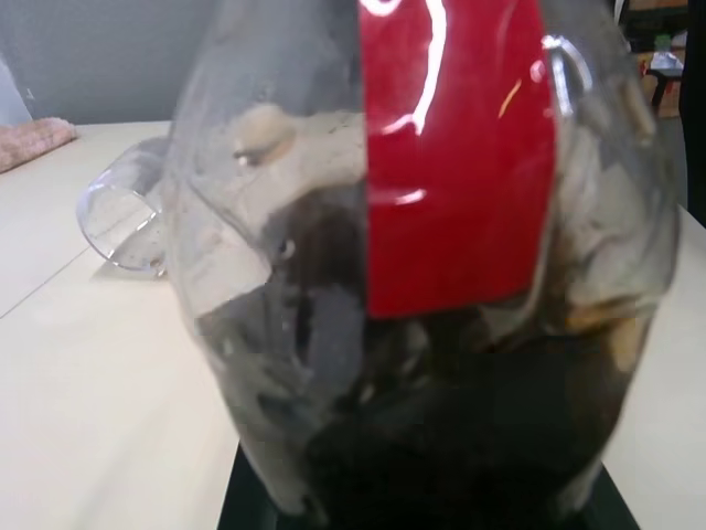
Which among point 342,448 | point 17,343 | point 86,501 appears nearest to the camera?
point 342,448

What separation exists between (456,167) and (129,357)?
0.613ft

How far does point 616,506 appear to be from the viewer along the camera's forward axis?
0.062 meters

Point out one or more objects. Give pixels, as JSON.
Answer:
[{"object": "wine glass", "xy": [127, 210]}]

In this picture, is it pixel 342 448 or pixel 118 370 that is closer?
pixel 342 448

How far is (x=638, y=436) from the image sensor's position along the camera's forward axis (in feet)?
0.516

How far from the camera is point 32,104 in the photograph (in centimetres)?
68.0

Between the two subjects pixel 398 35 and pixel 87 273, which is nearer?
pixel 398 35

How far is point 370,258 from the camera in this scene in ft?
0.314

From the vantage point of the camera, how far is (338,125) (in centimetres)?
10.4

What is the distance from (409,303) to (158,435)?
0.439ft

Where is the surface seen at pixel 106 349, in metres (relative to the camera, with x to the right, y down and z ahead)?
(-0.123, 0.040, 0.216)

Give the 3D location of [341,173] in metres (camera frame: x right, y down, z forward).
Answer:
(-0.002, -0.022, 0.101)

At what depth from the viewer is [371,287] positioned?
9.6cm

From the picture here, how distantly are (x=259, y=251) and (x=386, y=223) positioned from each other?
3.3 centimetres

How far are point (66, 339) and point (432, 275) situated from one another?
0.215 m

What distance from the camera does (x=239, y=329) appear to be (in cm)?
10.5

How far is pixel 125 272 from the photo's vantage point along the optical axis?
0.273m
